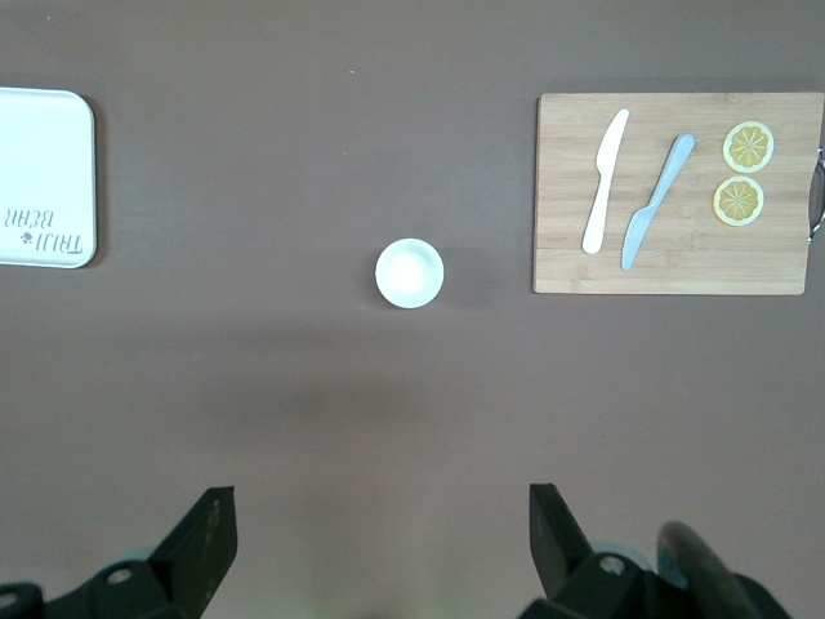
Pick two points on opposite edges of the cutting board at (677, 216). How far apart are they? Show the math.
Physical size ≈ 23.9 cm
Endpoints: (677, 292), (679, 94)
Apparent size = √((679 - 677)² + (292 - 94)²) = 198 px
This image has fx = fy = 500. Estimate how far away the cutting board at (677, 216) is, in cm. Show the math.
Depth = focal length × physical size / apparent size = 500 × 23.9 / 198 = 60.4 cm
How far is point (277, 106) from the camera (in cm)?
61.9
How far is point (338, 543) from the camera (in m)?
0.688
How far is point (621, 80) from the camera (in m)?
0.601
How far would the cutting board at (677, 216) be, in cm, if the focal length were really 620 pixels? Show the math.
Depth = focal length × physical size / apparent size = 620 × 23.9 / 198 = 74.8 cm
